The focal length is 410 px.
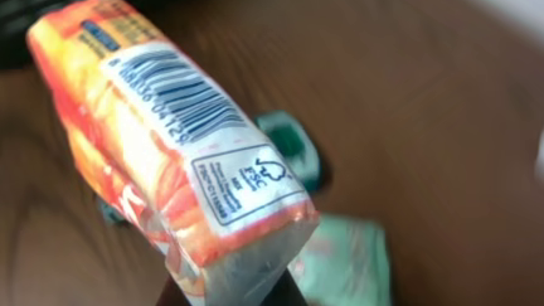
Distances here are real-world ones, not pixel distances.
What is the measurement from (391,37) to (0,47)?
43.6cm

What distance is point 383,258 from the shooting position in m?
0.33

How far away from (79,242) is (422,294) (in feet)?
0.88

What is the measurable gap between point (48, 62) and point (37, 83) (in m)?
0.37

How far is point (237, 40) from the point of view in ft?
1.54

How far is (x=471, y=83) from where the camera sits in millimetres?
478

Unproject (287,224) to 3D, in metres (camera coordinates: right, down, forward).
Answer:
(0.002, 0.012, 0.069)

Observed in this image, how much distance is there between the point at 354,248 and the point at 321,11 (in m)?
0.33

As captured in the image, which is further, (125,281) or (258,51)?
(258,51)

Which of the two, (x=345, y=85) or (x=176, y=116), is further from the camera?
(x=345, y=85)

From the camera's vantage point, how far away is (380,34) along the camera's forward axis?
0.51 metres

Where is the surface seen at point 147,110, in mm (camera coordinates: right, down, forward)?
(-22, -8, 72)

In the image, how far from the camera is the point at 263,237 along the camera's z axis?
0.07 m

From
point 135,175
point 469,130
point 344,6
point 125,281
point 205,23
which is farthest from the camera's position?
point 344,6

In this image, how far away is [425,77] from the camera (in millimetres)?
475

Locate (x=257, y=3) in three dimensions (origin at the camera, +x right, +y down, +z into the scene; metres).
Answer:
(-0.019, -0.192, 0.516)

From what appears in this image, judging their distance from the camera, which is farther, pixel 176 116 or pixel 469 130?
pixel 469 130

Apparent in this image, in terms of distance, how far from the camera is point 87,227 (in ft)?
1.04

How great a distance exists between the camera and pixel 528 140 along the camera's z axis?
1.443 ft

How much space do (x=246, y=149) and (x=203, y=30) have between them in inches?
16.97

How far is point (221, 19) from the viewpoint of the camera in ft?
1.60

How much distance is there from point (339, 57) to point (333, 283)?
274 mm

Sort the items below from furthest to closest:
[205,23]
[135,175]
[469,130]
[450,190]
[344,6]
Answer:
1. [344,6]
2. [205,23]
3. [469,130]
4. [450,190]
5. [135,175]
